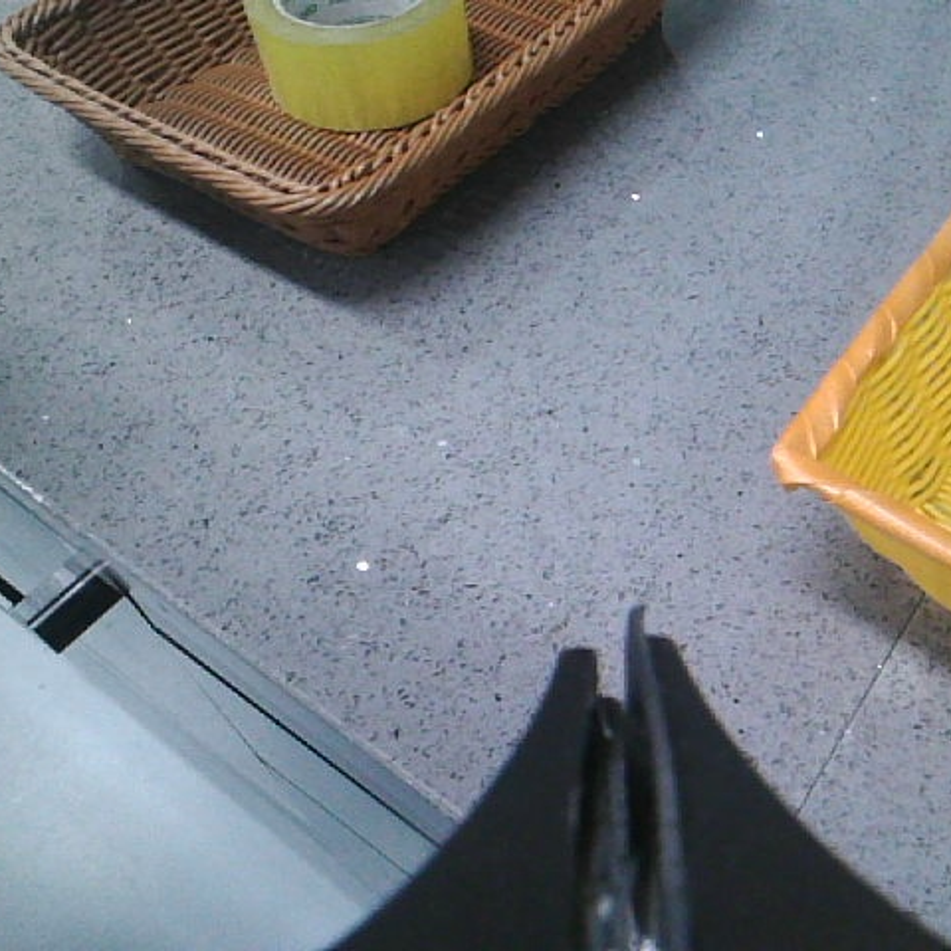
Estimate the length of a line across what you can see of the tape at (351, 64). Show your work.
Physical size ≈ 10.5 cm
Edges: (264, 65), (472, 65)
Apparent size = 472 − 264 = 208 px
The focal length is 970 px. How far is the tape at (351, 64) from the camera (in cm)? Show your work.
Depth = focal length × physical size ÷ apparent size = 970 × 10.5 ÷ 208 = 49.0 cm
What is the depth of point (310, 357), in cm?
43.3
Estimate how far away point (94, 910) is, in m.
1.087
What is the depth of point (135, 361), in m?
0.434
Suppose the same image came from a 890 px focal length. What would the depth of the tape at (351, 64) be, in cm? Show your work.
Depth = focal length × physical size ÷ apparent size = 890 × 10.5 ÷ 208 = 44.9 cm
